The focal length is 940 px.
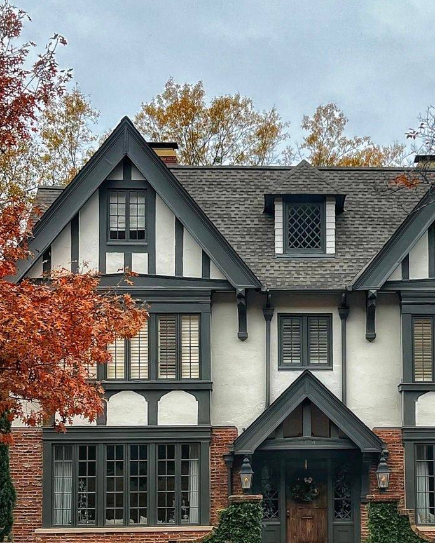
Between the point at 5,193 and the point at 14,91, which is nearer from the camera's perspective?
the point at 14,91

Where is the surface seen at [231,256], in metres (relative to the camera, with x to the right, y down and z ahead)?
(0.37, -0.36, 23.45)

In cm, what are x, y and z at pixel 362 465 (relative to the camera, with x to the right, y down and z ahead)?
(367, 491, 2327)

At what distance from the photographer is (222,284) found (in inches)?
930

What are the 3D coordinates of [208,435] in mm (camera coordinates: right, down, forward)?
(-222, 4087, 23146)

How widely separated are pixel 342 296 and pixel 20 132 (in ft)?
38.7

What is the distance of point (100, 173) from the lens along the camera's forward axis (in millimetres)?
23709

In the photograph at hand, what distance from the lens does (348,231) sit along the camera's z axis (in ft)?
84.1

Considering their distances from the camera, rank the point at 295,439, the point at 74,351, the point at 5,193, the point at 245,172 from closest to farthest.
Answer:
the point at 74,351 < the point at 295,439 < the point at 245,172 < the point at 5,193

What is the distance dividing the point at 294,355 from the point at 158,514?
17.2 feet

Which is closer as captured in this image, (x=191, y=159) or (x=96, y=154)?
(x=96, y=154)

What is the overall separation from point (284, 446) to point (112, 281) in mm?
5933

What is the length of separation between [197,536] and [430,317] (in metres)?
7.93

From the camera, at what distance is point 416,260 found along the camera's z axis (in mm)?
23601

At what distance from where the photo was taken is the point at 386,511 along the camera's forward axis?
20.5 metres

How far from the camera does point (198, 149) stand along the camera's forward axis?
3822 cm

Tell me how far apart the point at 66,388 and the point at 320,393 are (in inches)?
446

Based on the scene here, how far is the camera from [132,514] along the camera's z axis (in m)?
23.2

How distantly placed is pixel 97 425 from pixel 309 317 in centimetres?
597

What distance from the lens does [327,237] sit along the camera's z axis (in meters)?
24.9

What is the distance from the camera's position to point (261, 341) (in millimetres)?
23835

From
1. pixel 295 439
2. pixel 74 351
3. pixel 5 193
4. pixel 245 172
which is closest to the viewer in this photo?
pixel 74 351
